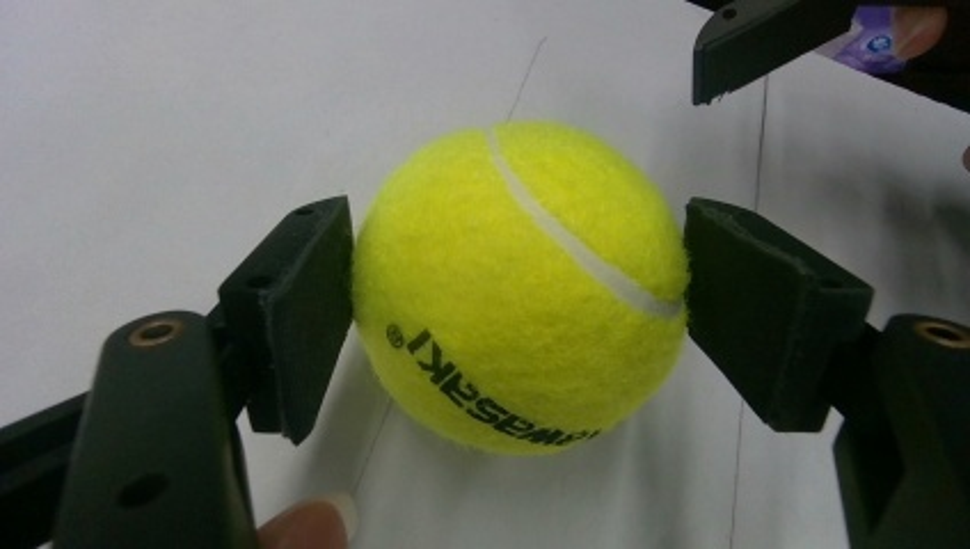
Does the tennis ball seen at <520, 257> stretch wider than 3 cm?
Yep
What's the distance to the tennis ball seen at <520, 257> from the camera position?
Roughly 6.8 cm
